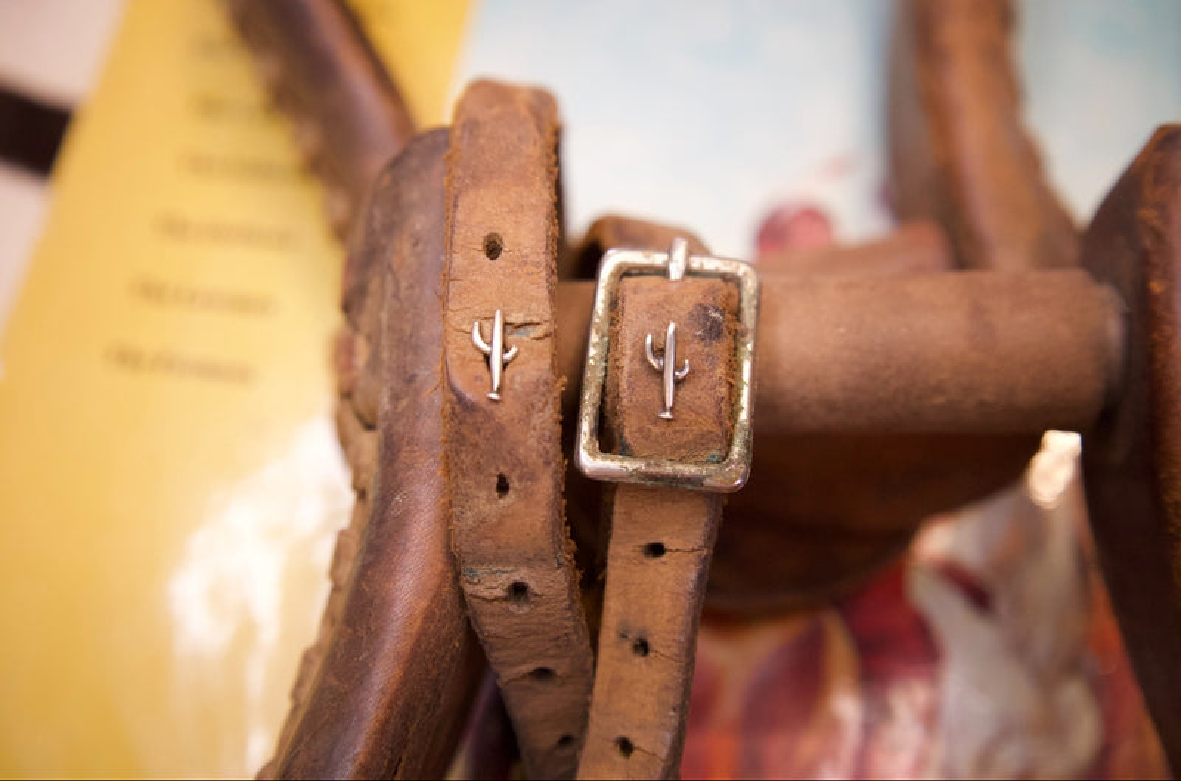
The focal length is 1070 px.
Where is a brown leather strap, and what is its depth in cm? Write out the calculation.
Location: (510, 424)
Edge pixels: (486, 81), (539, 772)
Apparent size = √((539 − 486)² + (772 − 81)²) = 693 px
Actual size ≈ 11.7 cm
Depth = focal length × actual size / apparent size = 1070 × 11.7 / 693 = 18.1 cm
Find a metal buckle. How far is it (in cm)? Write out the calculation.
Location: (598, 374)
Edge pixels: (663, 483), (678, 238)
Apparent size = √((678 − 663)² + (483 − 238)²) = 245 px
Actual size ≈ 4.2 cm
Depth = focal length × actual size / apparent size = 1070 × 4.2 / 245 = 18.3 cm
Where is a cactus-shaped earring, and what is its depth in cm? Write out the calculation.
Location: (493, 352)
Edge pixels: (496, 310), (498, 400)
Apparent size = √((498 − 496)² + (400 − 310)²) = 90 px
Actual size ≈ 1.5 cm
Depth = focal length × actual size / apparent size = 1070 × 1.5 / 90 = 17.8 cm
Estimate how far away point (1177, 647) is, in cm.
20.2
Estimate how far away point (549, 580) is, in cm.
18.2
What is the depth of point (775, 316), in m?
0.206
